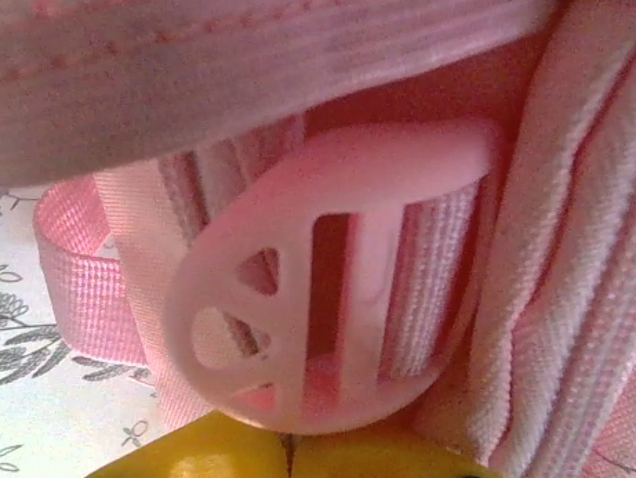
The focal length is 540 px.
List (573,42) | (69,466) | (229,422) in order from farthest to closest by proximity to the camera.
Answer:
(69,466) > (229,422) > (573,42)

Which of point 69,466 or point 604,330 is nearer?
point 604,330

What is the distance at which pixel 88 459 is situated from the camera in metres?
0.167

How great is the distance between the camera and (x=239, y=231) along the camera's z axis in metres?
0.059

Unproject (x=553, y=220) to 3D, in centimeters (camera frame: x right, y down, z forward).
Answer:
(2.8, -0.2, 6.5)

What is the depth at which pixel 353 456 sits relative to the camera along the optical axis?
0.073 metres

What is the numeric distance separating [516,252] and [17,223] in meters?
0.120

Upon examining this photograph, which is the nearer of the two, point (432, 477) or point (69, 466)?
point (432, 477)

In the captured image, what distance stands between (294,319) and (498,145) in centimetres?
3.2

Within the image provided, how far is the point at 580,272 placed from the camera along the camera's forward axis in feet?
0.217

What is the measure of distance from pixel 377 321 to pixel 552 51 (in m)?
0.037

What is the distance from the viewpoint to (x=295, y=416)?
6.9 centimetres

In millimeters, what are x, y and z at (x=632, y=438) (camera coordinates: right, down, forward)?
(47, 30, 84)

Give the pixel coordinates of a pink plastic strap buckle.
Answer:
[316, 265]

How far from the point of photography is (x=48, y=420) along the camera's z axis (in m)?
0.152

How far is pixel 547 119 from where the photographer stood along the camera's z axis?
6.3 cm

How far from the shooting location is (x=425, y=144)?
61 millimetres
